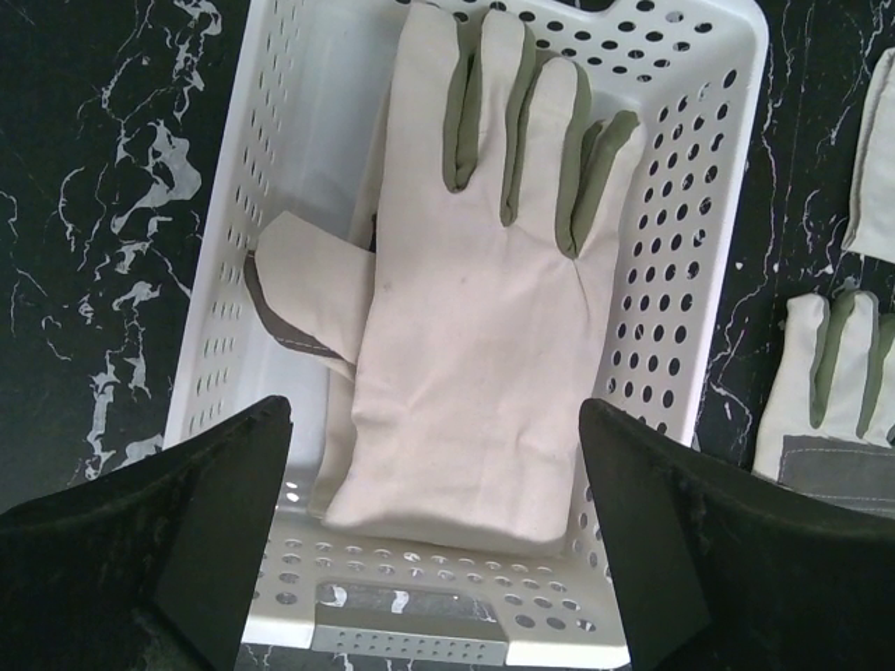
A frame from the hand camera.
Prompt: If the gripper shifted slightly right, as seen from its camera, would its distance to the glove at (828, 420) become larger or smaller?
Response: Smaller

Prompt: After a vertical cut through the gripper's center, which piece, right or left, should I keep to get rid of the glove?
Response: Left

